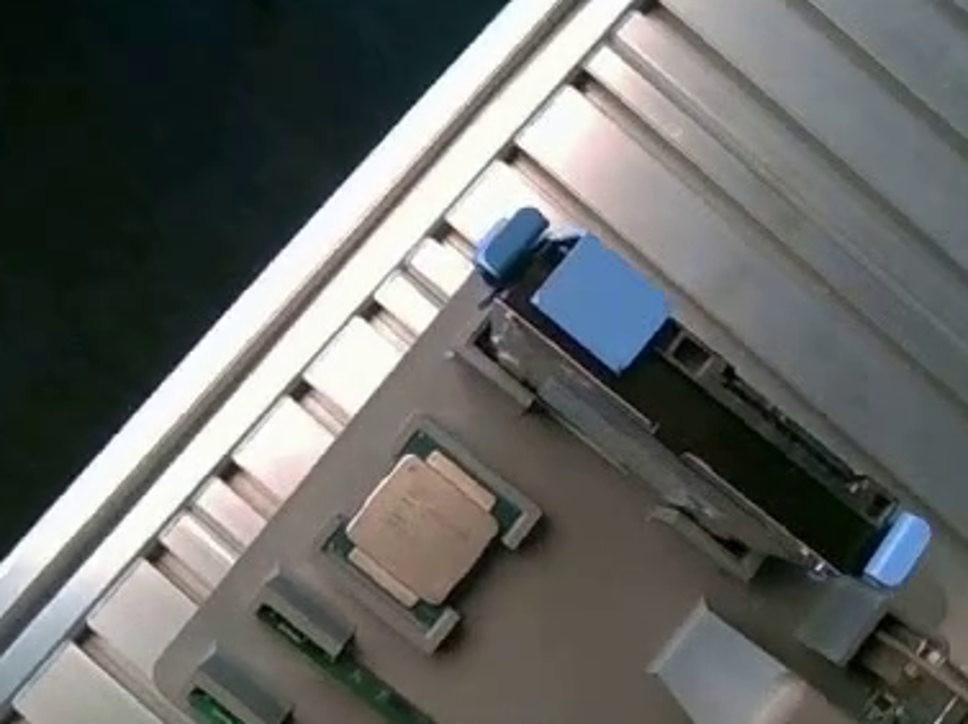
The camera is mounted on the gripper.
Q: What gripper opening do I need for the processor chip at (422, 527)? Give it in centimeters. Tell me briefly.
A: Around 4.2 centimeters, I'd say.
